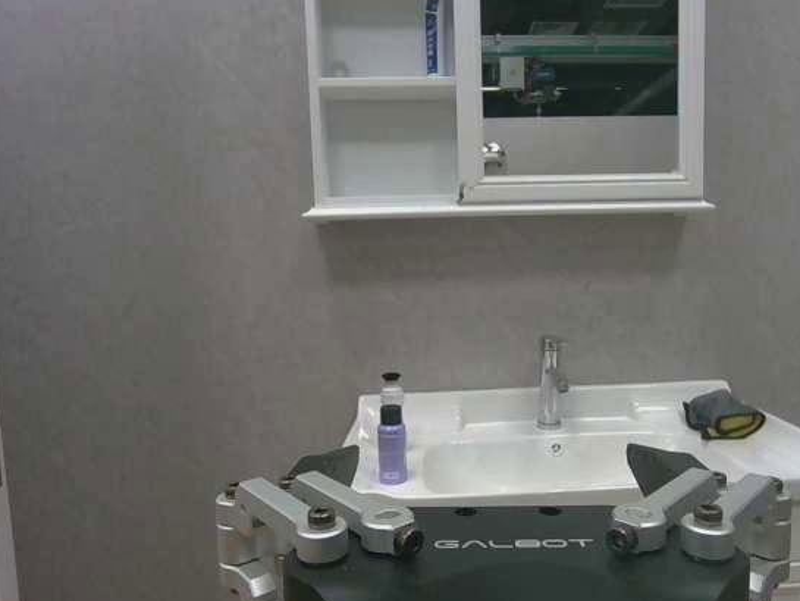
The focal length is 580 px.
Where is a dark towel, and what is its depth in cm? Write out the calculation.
Pixel: (722, 415)
Edges: (684, 413), (764, 413)
Apparent span = 764 - 684 = 80 px
True span ≈ 14.8 cm
Distance = focal length * true span / apparent span = 580 * 14.8 / 80 = 107.3 cm
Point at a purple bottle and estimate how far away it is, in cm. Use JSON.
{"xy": [389, 444], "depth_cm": 89.0}
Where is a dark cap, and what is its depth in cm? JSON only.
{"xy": [391, 415], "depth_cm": 88.4}
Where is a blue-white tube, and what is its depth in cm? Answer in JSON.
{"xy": [432, 30], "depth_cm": 113.1}
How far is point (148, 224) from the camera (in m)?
1.165
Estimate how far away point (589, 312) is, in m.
1.240
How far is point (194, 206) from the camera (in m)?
1.167
